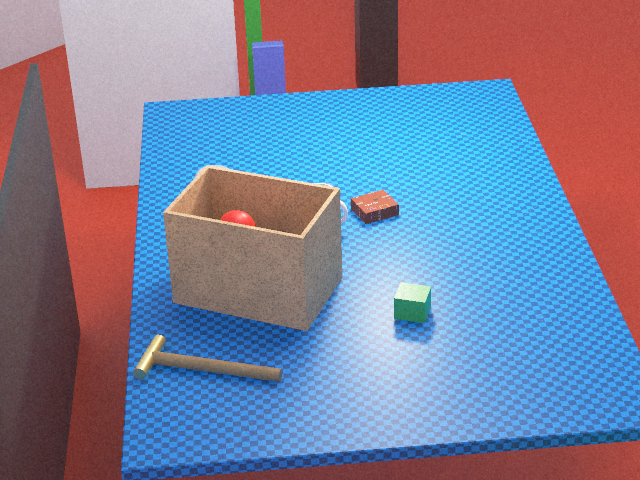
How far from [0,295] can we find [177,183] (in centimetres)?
60.1

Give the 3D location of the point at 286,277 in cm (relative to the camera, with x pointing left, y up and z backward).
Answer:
(6.6, -7.4, -259.9)

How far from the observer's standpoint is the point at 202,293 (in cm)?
270.4

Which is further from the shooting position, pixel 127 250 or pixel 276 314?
pixel 127 250

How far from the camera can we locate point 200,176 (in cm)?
274.6

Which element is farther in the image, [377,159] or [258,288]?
[377,159]

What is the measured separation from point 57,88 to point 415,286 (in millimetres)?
3013

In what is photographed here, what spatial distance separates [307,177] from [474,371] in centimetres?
82.5

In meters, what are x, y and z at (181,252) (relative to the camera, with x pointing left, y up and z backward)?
(0.279, -0.025, -2.667)

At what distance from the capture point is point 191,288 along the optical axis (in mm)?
2708

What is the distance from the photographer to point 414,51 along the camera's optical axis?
18.129 feet

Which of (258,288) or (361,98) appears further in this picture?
(361,98)

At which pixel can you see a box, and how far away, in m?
(374, 206), 2.991 m

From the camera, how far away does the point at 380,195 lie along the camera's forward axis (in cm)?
303.2

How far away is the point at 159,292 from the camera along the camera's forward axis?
109.52 inches

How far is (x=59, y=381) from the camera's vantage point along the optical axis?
3444 millimetres

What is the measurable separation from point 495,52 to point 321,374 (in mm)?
3218

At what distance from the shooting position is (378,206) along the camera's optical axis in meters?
2.991
